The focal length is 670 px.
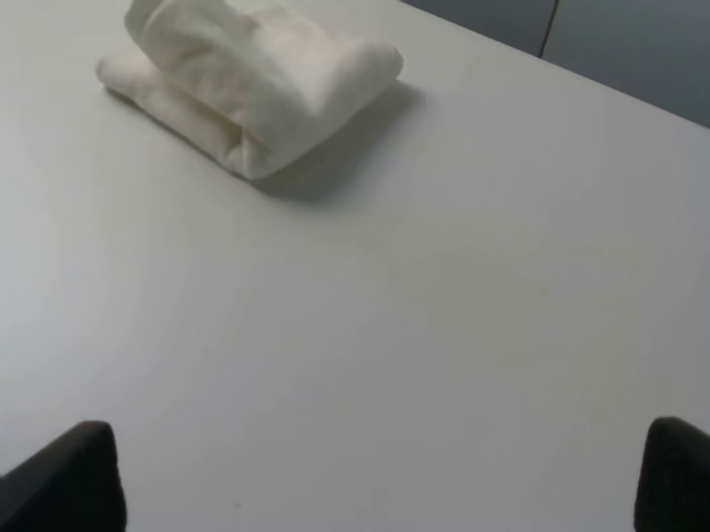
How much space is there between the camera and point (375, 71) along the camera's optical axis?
55.7 centimetres

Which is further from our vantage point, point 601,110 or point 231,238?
point 601,110

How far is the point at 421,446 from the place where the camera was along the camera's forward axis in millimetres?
392

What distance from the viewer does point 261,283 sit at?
460mm

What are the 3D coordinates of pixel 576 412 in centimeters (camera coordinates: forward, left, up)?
(41.3, -13.7, -8.7)

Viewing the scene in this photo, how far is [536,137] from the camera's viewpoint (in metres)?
0.575

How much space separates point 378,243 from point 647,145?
0.264 metres

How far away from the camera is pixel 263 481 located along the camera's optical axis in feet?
1.227

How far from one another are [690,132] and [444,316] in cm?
31.3

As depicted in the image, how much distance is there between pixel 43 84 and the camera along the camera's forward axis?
57.9 cm

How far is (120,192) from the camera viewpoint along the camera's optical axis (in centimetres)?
50.4

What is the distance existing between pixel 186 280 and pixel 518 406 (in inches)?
9.14

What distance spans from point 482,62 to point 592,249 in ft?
0.781

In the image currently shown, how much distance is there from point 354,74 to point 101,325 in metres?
0.277

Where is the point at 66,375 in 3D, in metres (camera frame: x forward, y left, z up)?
(0.407, 0.173, -0.063)

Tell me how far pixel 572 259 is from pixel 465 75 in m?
0.226

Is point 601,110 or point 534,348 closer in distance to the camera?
point 534,348

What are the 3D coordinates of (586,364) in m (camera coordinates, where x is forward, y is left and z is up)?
(0.435, -0.151, -0.060)

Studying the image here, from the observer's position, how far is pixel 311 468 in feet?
1.246

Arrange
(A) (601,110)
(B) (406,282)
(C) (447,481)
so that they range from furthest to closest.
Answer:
(A) (601,110) > (B) (406,282) > (C) (447,481)

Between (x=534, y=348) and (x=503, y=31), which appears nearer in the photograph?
(x=534, y=348)

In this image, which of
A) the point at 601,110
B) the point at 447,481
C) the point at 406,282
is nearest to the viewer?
the point at 447,481

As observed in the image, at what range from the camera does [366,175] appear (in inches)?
20.98
